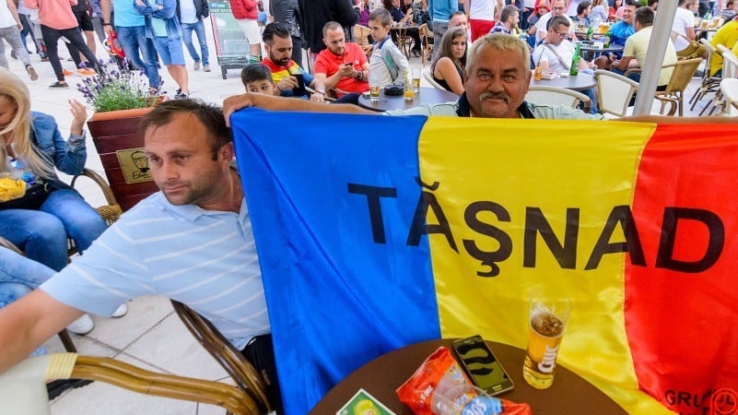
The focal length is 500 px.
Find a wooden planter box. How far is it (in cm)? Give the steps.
Position in the image: (123, 154)
Edge pixels: (111, 111), (136, 203)
Apparent span = √((136 - 111)² + (203 - 111)²) = 95 px
Real span ≈ 46.5 cm
Depth = focal length × real span / apparent span = 500 × 46.5 / 95 = 244.7 cm
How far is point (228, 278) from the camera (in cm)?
144.1
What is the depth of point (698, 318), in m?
1.372
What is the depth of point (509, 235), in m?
1.397
